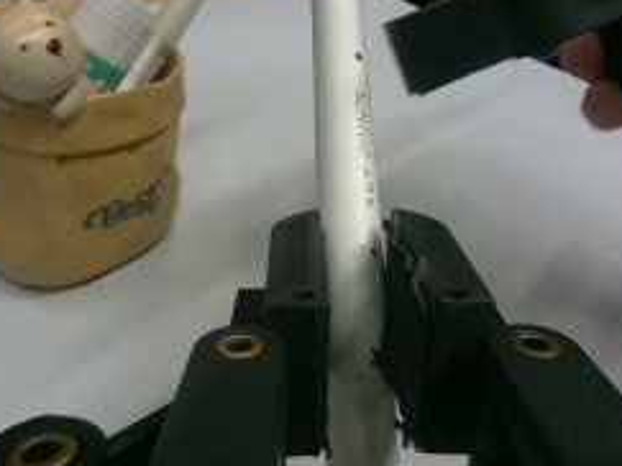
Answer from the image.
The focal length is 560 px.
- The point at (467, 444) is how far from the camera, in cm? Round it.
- Approximately 8cm.
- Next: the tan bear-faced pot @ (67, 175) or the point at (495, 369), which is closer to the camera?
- That would be the point at (495, 369).
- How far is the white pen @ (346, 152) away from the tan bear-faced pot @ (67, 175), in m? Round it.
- Around 0.12m.
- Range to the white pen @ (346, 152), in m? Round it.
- About 0.10m.
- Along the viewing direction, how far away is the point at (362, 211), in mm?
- 94mm from the camera.
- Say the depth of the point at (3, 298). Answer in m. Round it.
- Roughly 0.20m.
